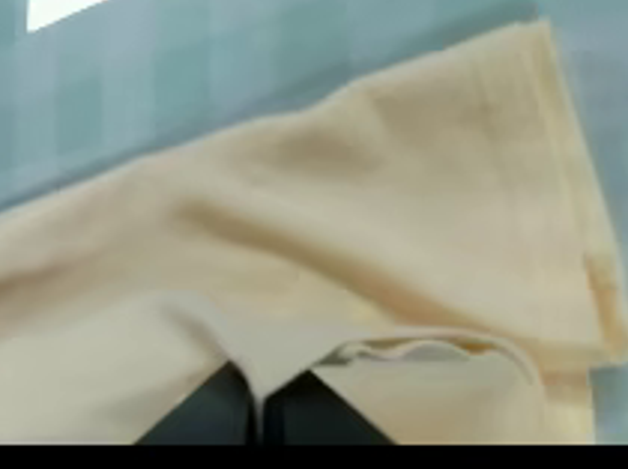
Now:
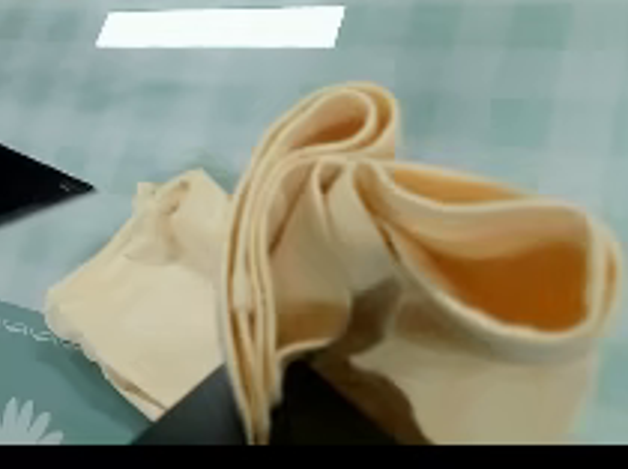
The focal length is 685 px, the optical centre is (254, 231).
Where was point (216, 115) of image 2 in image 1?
out of view
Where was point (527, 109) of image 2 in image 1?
[185, 87]
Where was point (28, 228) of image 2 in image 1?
out of view
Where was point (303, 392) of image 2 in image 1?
on the gripper
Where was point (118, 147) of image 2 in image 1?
out of view
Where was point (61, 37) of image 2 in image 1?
out of view
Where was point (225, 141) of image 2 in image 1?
out of view
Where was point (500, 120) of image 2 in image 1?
[163, 112]
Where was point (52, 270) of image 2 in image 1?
out of view
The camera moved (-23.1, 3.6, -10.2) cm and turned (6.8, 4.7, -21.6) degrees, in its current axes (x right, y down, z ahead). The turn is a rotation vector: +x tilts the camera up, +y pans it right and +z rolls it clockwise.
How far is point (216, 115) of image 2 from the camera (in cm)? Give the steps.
Same point in image 1: out of view, so can't triangulate
Estimated depth ≈ 58.6 cm
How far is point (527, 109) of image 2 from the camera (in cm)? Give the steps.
Same point in image 1: (185, 87)
Lens distortion: small
With the camera's turn undone = (185, 87) rotated by (-6.8, -4.7, 21.6) degrees = (173, 142)
Shift in x = 173 - 527 = -354 px
Pixels from centre = 173 - 254 = -81 px
Depth = (focal length · move right - pixels from centre · move ahead) / shift = (685 · (-23.1) - (-81) · (-10.2)) / (-354) = (-15823.5 - 826.2) / (-354) = -16649.7 / (-354) = 47.0 cm
